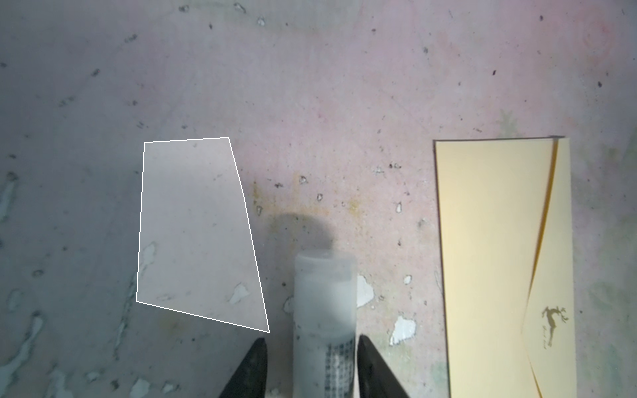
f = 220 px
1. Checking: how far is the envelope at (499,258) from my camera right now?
13.5 cm
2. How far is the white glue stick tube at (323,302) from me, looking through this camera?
8.2 cm
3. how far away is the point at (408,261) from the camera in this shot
11.8 cm
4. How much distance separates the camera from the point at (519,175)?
13.8 cm
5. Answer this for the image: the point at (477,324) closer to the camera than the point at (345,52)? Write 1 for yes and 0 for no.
0
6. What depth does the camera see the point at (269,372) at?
9.9 cm
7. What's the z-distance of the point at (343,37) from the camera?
10.5 cm
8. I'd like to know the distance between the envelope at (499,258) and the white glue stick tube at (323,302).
12.2 cm
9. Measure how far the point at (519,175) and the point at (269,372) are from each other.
17.7 cm
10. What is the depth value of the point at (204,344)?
9.2 cm
